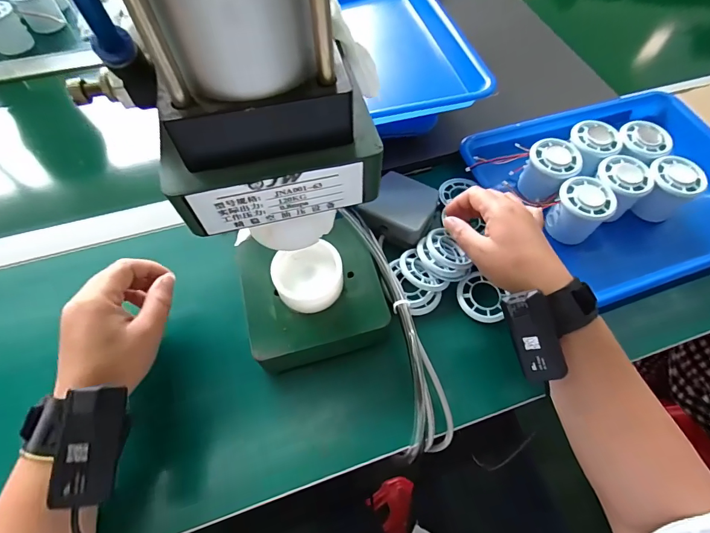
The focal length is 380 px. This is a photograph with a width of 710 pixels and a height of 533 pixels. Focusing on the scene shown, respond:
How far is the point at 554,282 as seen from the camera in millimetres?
320

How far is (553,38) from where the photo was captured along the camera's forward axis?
59.9 cm

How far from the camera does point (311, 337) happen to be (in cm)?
34.0

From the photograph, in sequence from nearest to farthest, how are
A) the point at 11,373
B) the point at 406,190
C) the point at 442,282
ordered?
the point at 442,282
the point at 406,190
the point at 11,373

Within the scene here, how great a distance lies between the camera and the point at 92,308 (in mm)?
294

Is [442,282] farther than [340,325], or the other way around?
[442,282]

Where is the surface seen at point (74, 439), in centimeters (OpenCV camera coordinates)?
(-16.7, 10.3, 24.0)

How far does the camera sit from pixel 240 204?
172 mm

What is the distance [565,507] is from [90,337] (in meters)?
0.567

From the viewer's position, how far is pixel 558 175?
1.346ft

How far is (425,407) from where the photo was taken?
0.324 m

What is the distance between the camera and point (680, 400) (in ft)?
2.258

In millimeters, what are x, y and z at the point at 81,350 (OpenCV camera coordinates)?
(-196, 60, 288)

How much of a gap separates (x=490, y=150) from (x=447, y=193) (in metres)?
0.099

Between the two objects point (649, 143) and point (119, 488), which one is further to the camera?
point (649, 143)

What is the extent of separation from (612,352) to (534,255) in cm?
10.3

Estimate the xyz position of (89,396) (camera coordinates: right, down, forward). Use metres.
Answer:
(-0.163, 0.080, 0.246)

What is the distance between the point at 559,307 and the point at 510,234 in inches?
2.85

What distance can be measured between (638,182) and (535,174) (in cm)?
10.5

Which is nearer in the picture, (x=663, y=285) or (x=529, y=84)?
(x=663, y=285)

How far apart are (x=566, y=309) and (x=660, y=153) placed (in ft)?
0.879

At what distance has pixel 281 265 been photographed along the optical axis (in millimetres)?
343

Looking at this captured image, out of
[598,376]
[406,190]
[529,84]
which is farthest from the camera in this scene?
[529,84]
